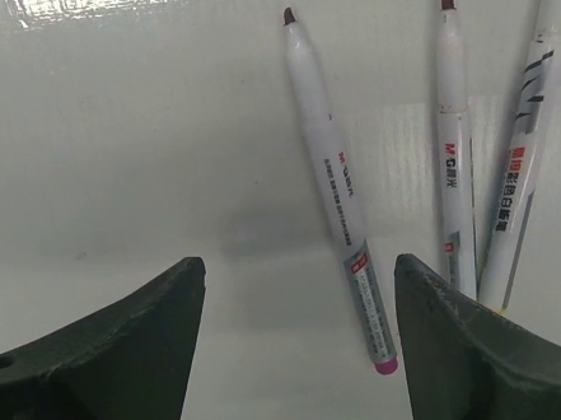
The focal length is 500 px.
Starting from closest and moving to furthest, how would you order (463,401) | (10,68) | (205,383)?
1. (463,401)
2. (10,68)
3. (205,383)

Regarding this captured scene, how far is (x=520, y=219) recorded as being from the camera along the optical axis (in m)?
0.156

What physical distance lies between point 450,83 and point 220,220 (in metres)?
0.085

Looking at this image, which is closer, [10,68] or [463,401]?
[463,401]

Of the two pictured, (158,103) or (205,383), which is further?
(205,383)

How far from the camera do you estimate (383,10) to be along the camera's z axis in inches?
5.38

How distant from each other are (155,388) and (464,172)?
4.16 inches

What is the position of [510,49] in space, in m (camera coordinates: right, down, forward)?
(0.069, -0.048, 0.141)

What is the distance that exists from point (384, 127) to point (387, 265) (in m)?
0.050

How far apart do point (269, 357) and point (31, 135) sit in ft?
0.366

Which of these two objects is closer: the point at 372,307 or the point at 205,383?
the point at 372,307

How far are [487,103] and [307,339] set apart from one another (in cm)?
10.6

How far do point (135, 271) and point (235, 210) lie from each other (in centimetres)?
4.2

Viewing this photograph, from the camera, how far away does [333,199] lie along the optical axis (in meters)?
0.160

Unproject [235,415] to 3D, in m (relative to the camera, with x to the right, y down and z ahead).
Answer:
(-0.017, 0.082, 0.205)

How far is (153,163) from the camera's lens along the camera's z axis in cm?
15.8

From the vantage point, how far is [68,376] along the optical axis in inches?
2.82

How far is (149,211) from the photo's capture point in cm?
16.5

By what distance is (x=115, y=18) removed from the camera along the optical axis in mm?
139

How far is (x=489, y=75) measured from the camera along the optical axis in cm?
14.4

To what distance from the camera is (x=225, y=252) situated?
0.171 m

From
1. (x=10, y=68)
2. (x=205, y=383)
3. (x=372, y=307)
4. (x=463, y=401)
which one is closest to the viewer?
(x=463, y=401)

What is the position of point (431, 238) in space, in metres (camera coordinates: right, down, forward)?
(0.053, 0.010, 0.169)
